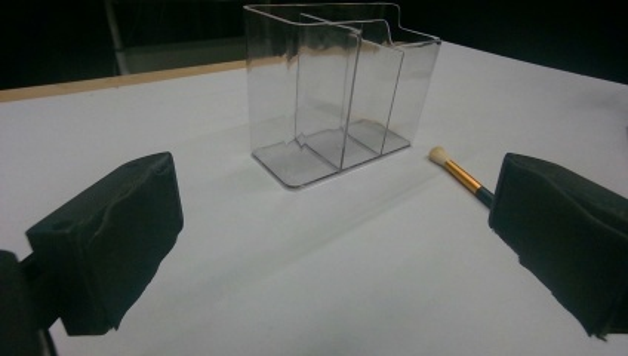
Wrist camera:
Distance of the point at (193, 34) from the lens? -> 1899 mm
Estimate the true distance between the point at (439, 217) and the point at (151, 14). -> 1873 mm
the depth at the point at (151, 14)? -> 1608 mm
